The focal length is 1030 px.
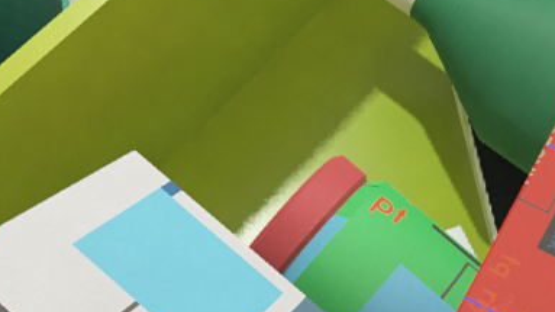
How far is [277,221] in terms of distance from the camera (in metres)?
0.349

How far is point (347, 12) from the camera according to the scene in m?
0.569

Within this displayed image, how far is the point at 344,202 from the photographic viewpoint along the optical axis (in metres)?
0.356

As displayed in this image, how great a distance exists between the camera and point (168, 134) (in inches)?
19.43

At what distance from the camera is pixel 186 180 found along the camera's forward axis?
51.3cm

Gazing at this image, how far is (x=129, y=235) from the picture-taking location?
285 millimetres

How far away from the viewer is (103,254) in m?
0.274
